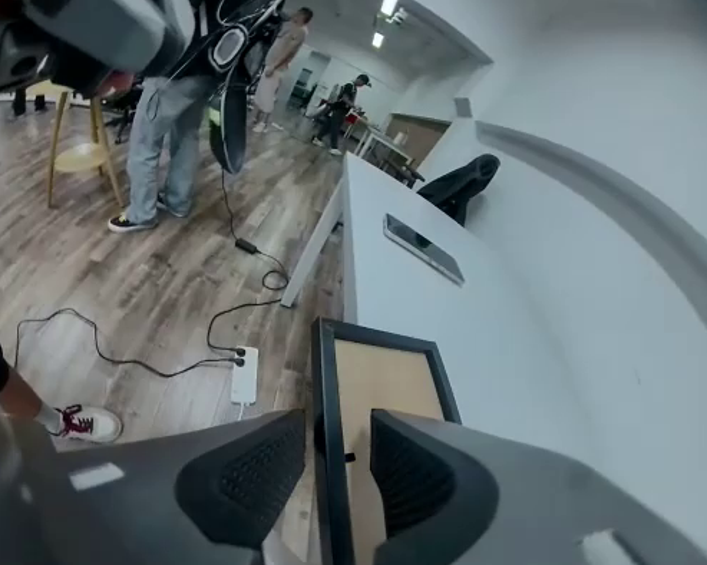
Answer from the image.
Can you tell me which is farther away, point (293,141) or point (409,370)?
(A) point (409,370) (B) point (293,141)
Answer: (B)
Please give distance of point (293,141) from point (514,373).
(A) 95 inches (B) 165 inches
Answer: (B)
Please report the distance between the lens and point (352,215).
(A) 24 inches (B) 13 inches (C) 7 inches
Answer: (B)
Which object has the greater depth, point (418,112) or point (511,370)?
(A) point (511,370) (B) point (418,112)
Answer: (B)
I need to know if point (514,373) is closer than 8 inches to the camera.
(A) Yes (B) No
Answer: (B)
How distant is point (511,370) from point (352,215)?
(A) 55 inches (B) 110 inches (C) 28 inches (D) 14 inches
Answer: (D)
